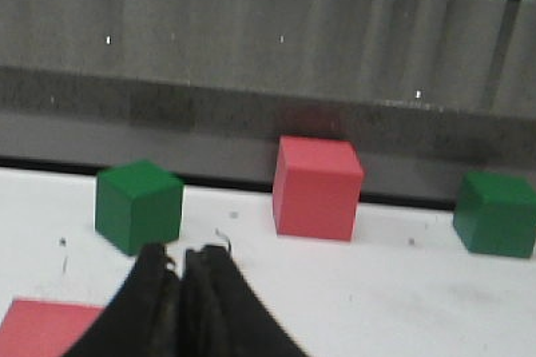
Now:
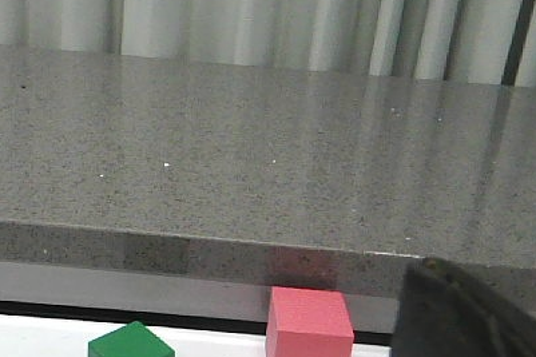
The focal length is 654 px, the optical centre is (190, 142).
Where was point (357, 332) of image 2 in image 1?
[364, 186]
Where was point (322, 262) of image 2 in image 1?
[332, 114]
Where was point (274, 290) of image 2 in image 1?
[283, 139]
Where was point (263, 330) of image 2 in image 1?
[270, 186]
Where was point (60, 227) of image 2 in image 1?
[67, 75]
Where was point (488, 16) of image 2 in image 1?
out of view
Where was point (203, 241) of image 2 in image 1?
[212, 91]
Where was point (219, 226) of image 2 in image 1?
[229, 80]
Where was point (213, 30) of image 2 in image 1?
out of view
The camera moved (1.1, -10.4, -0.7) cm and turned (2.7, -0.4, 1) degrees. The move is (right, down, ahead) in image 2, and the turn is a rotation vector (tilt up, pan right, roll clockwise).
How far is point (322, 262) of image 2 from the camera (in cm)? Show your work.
Match in image 1: (332, 114)
Lens distortion: small
With the camera's turn undone = (332, 114) rotated by (-2.7, 0.4, -1) degrees = (336, 142)
Parallax in y = 142 - 262 = -120 px
Pixels from centre = 142 - 142 = 0 px
Depth = (focal length × move down - pixels from centre × move ahead) / parallax = (654 × (-10.4) - 0 × (-0.7)) / (-120) = (-6801.6 - 0) / (-120) = -6801.6 / (-120) = 56.7 cm
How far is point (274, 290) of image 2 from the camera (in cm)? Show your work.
Match in image 1: (283, 139)
Lens distortion: small
With the camera's turn undone = (283, 139) rotated by (-2.7, 0.4, -1) degrees = (288, 168)
Parallax in y = 168 - 290 = -122 px
Pixels from centre = 168 - 142 = 26 px
Depth = (focal length × move down - pixels from centre × move ahead) / parallax = (654 × (-10.4) - 26 × (-0.7)) / (-122) = (-6801.6 - (-18.2)) / (-122) = -6783.4 / (-122) = 55.6 cm
